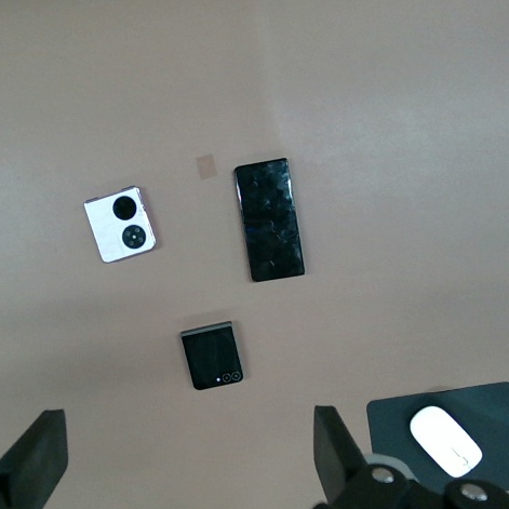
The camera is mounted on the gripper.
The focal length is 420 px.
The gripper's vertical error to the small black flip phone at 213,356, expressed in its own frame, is 11 cm down.
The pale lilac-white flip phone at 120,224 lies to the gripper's left.
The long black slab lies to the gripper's right.
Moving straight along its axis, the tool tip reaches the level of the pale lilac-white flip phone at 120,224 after 40 cm.
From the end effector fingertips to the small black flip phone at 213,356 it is 41 cm.
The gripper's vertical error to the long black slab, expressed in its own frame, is 8 cm up.
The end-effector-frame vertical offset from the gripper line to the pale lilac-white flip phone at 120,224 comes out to 7 cm up.
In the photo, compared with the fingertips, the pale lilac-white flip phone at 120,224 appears higher.
